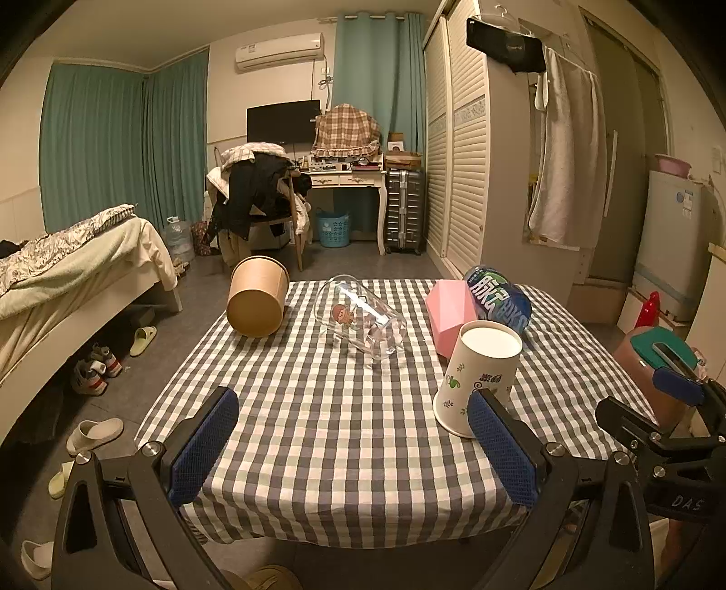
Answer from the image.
Not the pixel distance, the real one: how far is pixel (203,307) from pixel (316,164)? Give it in millimeters.
Answer: Looks like 1496 millimeters.
Give the 3D distance separating pixel (209,356) and pixel (412,382). Give it in millimeters.
Answer: Best guess: 235 millimeters.
What's the camera depth reading for pixel (359,114)? Give it in millimeters.
Answer: 2016 millimeters from the camera.
